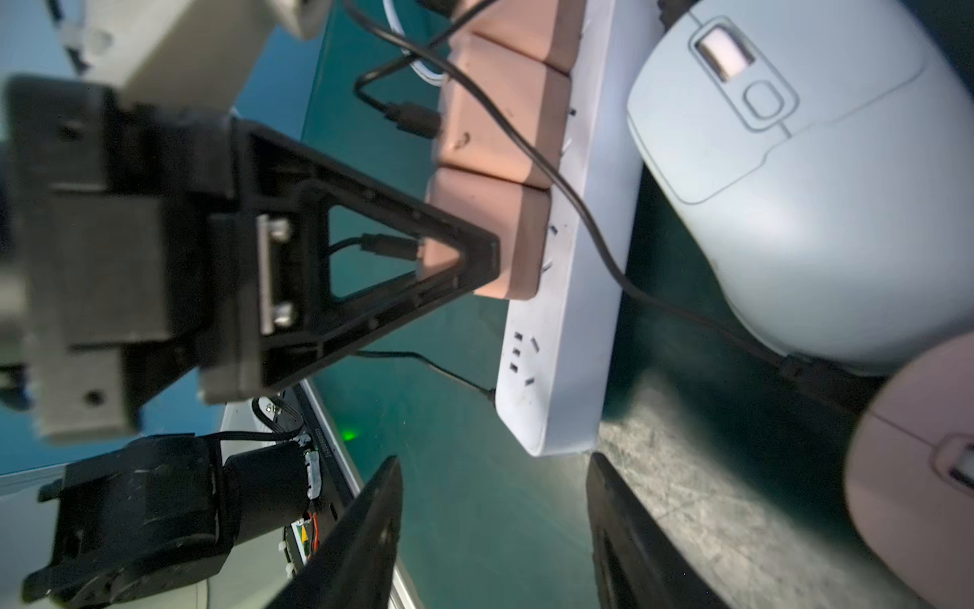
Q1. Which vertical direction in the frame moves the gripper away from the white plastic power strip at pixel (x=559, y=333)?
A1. down

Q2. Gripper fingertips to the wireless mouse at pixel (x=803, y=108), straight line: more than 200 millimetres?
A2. no

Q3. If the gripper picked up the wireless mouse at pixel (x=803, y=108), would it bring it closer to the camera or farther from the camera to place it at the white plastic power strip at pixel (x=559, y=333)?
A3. farther

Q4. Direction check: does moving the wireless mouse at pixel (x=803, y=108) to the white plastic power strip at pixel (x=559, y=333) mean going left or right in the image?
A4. left

